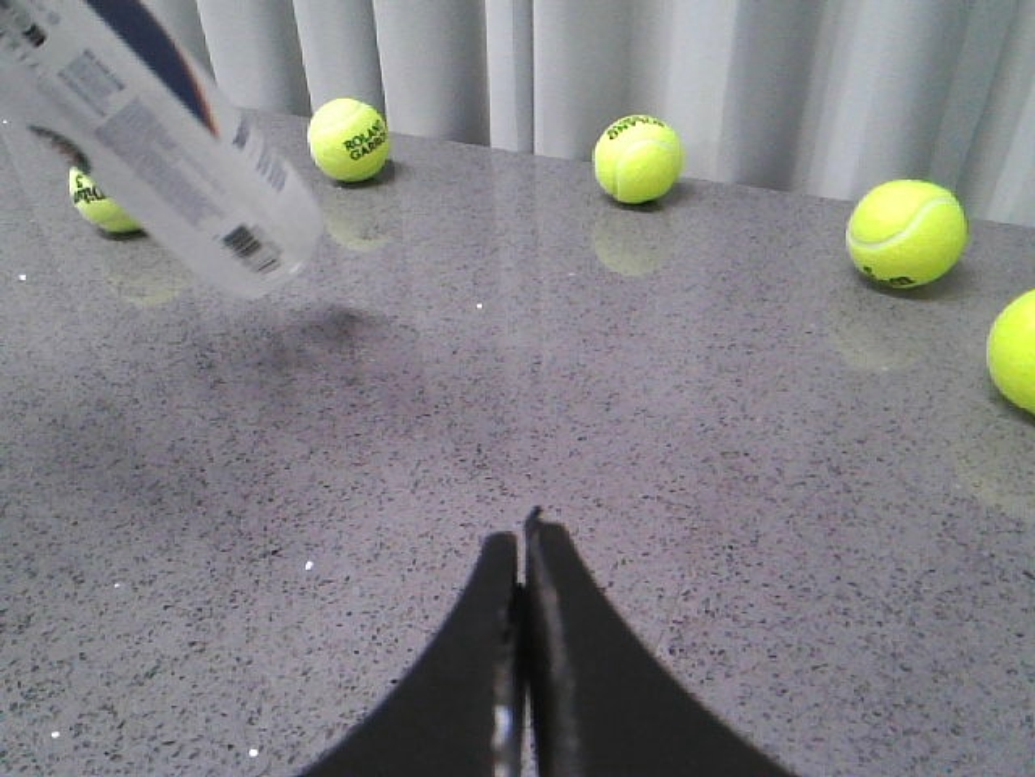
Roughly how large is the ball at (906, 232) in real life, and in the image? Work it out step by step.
Physical size ≈ 6.5 cm
Edge pixels: (906, 180), (906, 287)
Size in the image = 287 - 180 = 107 px
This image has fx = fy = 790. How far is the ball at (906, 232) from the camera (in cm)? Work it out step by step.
Distance = focal length · physical size / size in the image = 790 · 6.5 / 107 = 48.0 cm
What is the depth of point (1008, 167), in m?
0.59
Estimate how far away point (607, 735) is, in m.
0.07
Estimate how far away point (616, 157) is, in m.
0.60
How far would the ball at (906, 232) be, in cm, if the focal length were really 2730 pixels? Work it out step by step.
Distance = focal length · physical size / size in the image = 2730 · 6.5 / 107 = 165.8 cm
